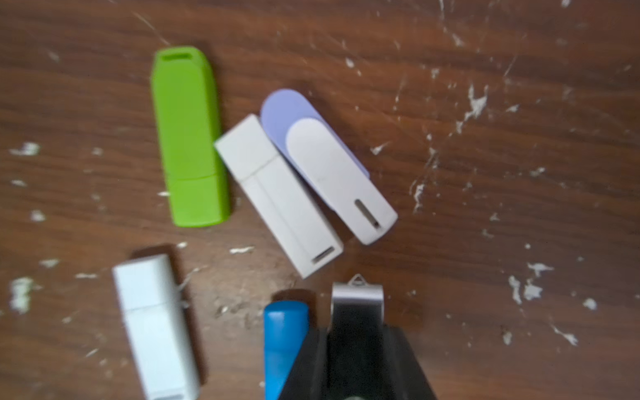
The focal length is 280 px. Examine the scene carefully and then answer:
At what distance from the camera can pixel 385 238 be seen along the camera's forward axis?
4.31 inches

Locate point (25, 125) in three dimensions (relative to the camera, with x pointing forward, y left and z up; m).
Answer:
(0.117, 0.115, 0.028)

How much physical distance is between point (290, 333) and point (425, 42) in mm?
115

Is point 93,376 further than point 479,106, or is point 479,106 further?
point 93,376

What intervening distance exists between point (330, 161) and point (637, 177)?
0.388ft

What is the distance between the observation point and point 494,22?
0.316 feet

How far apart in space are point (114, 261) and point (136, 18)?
0.294 ft

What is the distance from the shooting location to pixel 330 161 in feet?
0.325

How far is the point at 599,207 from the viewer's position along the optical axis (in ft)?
0.330

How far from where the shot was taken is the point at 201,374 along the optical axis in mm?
123

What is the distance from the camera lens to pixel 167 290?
0.114 m

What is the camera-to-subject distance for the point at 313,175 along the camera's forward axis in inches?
3.94

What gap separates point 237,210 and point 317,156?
0.039m

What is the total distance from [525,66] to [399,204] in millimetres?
67

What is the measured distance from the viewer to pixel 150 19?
108 millimetres

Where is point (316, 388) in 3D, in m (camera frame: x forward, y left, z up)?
(0.068, 0.000, -0.041)

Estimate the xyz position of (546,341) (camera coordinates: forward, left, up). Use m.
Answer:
(0.109, -0.092, -0.054)

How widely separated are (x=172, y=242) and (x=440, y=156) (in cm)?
11.1

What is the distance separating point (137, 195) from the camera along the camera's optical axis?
11.6cm

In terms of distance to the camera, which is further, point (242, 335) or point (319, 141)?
point (242, 335)
